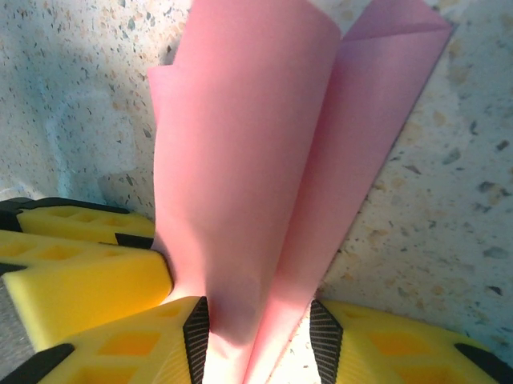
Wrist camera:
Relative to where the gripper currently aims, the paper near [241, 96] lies 0.5 cm left and 6.0 cm up.
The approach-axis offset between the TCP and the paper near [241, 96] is 0.8 cm.
